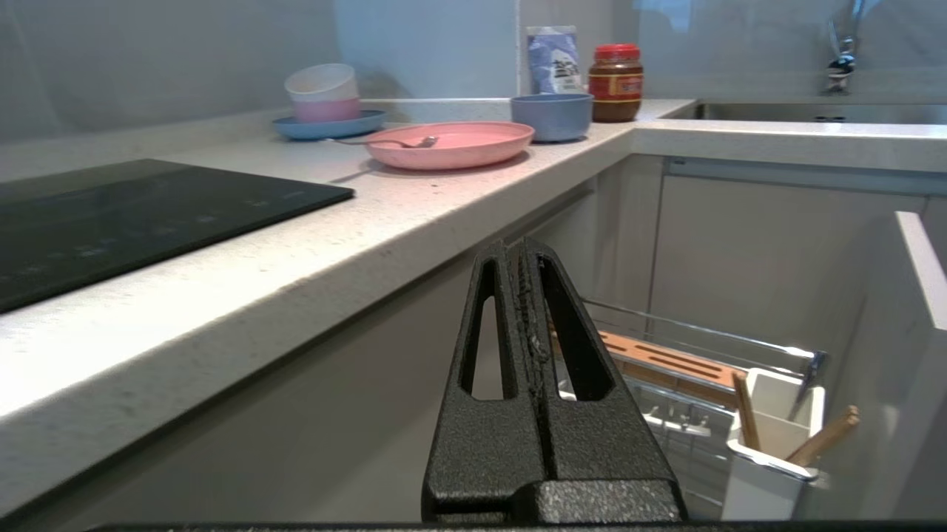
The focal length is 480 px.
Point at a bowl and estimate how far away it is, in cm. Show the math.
Position in the image: (553, 113)
Edge pixels: (512, 117), (591, 117)
Span in pixels = 591 - 512 = 79 px
Actual span ≈ 10.8 cm
Depth = focal length × actual span / span in pixels = 480 × 10.8 / 79 = 65.6 cm
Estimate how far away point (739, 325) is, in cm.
76.6
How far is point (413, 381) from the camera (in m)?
0.432
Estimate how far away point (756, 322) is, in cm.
75.0
